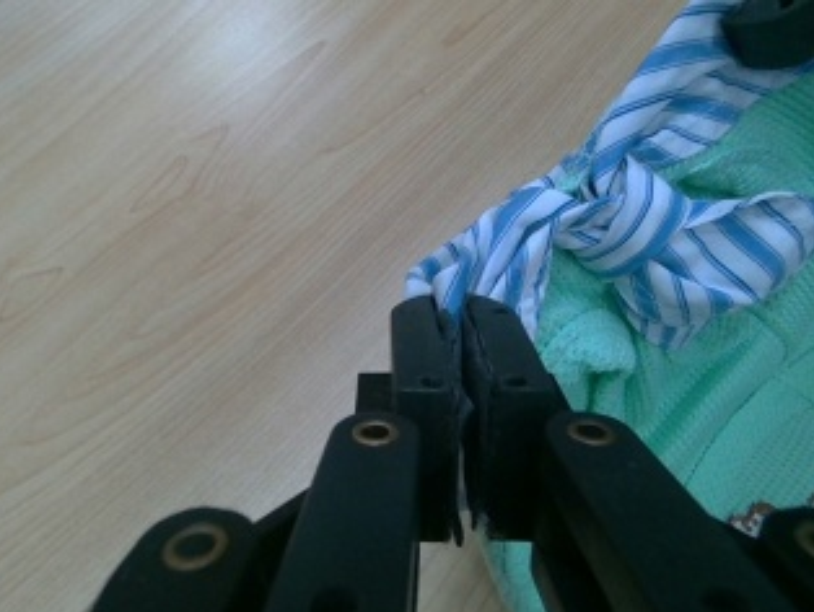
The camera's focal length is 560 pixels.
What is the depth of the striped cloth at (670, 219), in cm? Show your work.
Real span ≈ 4.4 cm
Opposite edges: (592, 137), (749, 302)
Span in pixels = √((749 − 592)² + (302 − 137)²) = 228 px
Depth = focal length × real span / span in pixels = 560 × 4.4 / 228 = 10.8 cm
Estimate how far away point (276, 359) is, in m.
0.217
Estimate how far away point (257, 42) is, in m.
0.292
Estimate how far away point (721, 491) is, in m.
0.182
